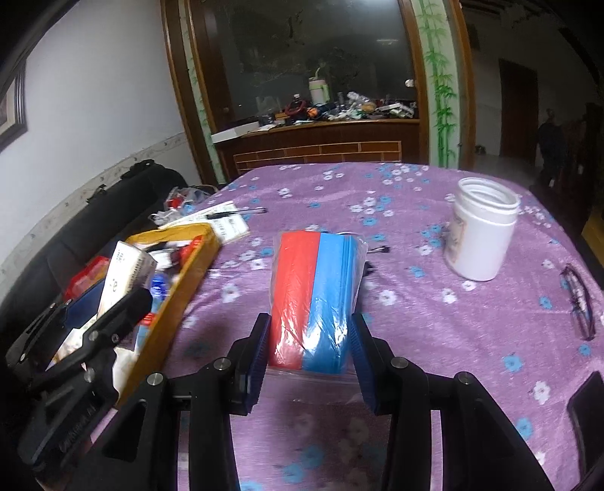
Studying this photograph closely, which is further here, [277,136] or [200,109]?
[200,109]

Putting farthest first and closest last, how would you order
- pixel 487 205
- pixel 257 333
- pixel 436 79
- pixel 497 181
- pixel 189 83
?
pixel 189 83 > pixel 436 79 > pixel 497 181 > pixel 487 205 > pixel 257 333

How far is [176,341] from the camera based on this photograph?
23.6 cm

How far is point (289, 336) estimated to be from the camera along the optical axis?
4.27 inches

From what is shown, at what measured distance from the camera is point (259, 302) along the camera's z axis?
270 mm

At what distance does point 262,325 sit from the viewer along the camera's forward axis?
105 millimetres

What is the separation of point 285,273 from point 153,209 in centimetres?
135.4

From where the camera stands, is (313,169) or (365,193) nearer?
(365,193)

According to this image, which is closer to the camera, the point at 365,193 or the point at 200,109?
the point at 365,193

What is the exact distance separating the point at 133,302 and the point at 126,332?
19 mm

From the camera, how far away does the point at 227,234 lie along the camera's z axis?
1.373ft

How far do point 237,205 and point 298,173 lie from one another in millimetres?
202

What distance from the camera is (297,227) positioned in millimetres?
396

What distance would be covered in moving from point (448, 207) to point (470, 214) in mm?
209

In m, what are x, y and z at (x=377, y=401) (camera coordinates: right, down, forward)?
(0.024, 0.051, 0.061)

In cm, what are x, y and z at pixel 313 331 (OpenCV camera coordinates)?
(0.5, 4.2, 10.7)

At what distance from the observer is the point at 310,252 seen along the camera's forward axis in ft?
0.432

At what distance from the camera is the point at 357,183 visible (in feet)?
1.653

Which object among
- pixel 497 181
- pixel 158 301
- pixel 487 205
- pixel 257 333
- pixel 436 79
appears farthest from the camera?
pixel 436 79

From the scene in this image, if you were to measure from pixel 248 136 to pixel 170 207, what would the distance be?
59.7 centimetres

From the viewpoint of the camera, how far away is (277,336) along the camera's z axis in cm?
11.0

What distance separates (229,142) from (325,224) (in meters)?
1.217

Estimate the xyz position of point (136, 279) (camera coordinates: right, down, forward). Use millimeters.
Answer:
(-103, 19, 116)
